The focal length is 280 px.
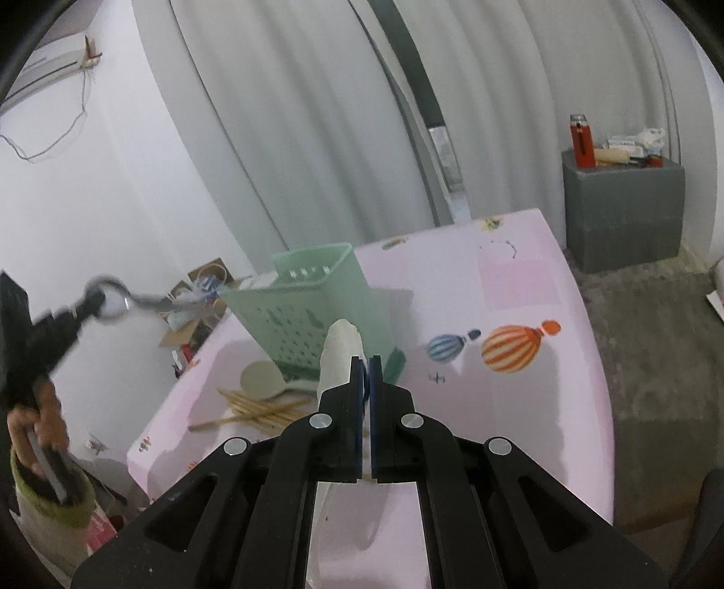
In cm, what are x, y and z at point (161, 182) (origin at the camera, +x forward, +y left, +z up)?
(98.9, 101.5, 55.8)

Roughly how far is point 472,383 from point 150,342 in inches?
60.83

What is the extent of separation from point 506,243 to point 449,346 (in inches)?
8.40

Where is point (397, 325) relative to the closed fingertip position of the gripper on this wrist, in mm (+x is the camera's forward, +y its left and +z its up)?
(210, -34, 2)

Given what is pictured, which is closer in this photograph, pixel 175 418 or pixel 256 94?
pixel 175 418

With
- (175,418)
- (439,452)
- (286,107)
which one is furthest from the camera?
(286,107)

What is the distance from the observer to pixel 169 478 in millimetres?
240

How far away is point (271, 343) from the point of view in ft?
0.995

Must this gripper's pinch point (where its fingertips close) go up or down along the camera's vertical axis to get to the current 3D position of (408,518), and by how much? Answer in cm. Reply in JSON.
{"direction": "down", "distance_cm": 12.7}

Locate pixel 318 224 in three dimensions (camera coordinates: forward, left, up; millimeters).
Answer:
(1281, 244, 344)

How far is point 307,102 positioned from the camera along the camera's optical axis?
915mm

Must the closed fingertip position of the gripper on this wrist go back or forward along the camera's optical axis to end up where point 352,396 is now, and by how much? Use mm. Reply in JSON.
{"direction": "back", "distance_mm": 39}

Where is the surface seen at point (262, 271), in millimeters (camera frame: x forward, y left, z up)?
(1245, 505, 124)

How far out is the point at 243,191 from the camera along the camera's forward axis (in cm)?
116.1

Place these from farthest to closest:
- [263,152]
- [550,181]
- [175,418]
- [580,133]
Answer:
[263,152] > [550,181] > [580,133] > [175,418]

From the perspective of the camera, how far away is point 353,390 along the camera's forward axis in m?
0.093

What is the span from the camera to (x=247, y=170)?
1164mm

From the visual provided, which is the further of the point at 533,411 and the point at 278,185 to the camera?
the point at 278,185

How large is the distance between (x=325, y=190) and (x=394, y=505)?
1.198 m

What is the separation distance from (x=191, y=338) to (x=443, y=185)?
1223 mm

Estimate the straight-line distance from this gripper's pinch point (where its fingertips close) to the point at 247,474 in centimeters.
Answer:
7.9

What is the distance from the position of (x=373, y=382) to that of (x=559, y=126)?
43.64 inches

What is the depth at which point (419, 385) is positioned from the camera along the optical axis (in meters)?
0.255

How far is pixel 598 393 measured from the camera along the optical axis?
16.2 cm

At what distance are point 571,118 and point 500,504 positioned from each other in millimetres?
1038

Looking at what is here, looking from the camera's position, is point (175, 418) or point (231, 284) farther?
point (231, 284)

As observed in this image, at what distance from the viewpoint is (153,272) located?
119.4 centimetres
